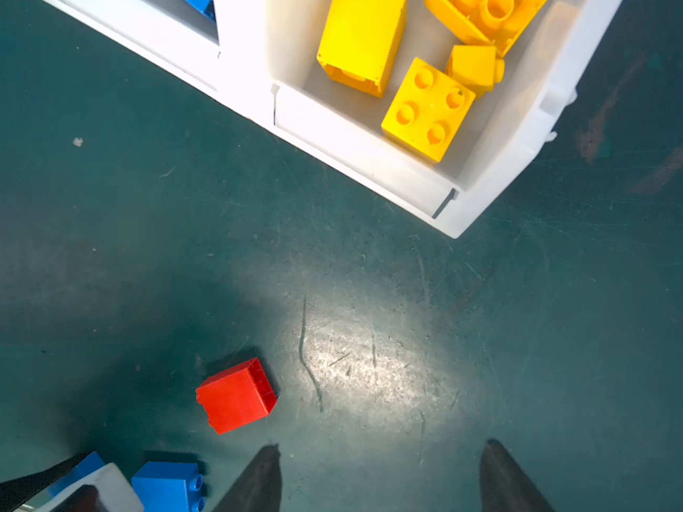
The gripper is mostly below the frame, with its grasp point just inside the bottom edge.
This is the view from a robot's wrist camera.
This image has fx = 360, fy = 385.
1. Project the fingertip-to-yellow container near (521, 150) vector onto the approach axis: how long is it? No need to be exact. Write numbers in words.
seven centimetres
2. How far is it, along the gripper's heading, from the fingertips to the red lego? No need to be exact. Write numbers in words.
ten centimetres
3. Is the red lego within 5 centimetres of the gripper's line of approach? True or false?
false
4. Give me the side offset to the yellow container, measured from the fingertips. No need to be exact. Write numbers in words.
five centimetres right
